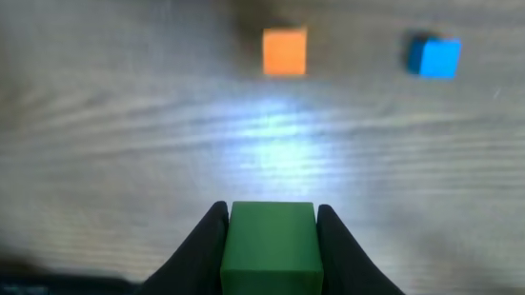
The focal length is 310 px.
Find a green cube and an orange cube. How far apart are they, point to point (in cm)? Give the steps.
Green cube: at (272, 261), depth: about 7.9 cm
Orange cube: at (284, 41), depth: about 20.9 cm
Offset in the image plane: about 9.2 cm
Depth offset = 20.9 - 7.9 = 13.0 cm
Total distance = sqrt(offset in the image plane^2 + depth offset^2) = sqrt(9.2^2 + 13.0^2) = 15.9 cm
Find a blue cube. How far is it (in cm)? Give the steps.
Location: (434, 51)
Opposite edges: (433, 77), (435, 37)
Apparent size = sqrt((435 - 433)^2 + (77 - 37)^2) = 40 px
Real size: about 3.0 cm
Depth = focal length * real size / apparent size = 310 * 3.0 / 40 = 23.2 cm
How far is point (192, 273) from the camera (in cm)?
6.5
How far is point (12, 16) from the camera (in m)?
0.267
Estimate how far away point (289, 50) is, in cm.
21.1
